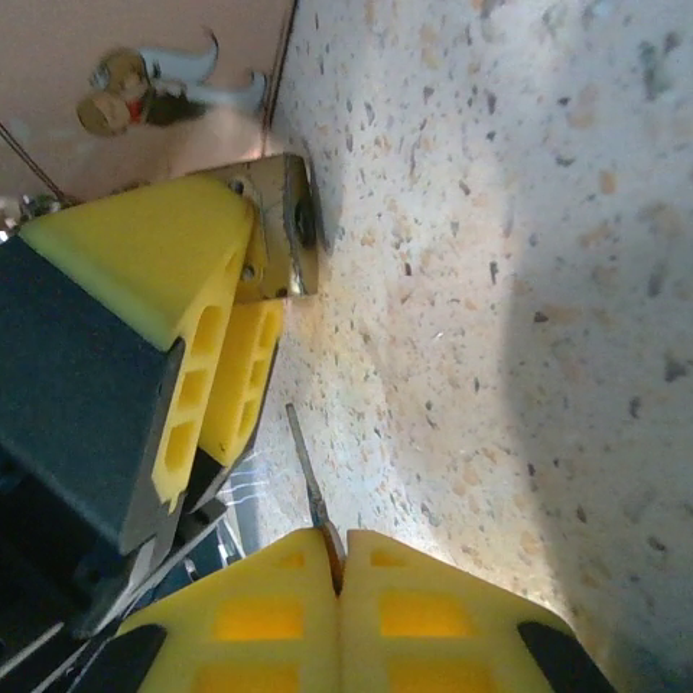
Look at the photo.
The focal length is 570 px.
How much approach distance remains between the fingertips and the pink box at (84, 58)?
Answer:
5.4 cm more.
How should I move — left/right, up/down — so the gripper aims at the pink box at (84, 58)?
Answer:
Approximately 4.9 cm left and 7.5 cm up.
